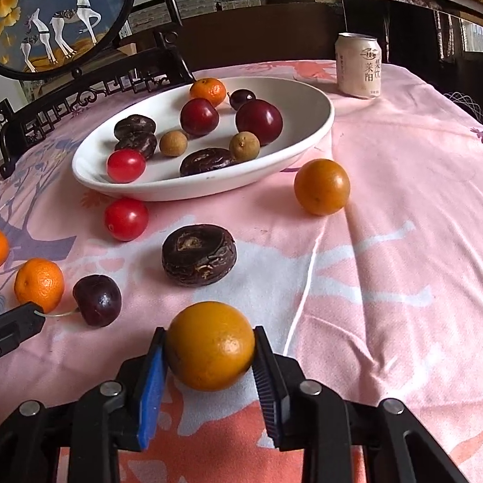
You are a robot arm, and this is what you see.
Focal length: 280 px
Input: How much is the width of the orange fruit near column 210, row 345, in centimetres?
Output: 3.4 centimetres
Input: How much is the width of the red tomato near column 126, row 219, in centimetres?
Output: 3.0 centimetres
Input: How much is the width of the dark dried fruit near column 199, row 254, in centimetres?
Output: 4.1 centimetres
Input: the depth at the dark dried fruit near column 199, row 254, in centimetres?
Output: 14.7 centimetres
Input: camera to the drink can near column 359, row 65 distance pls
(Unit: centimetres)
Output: 25.7 centimetres
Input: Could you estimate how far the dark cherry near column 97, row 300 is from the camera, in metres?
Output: 0.143 metres
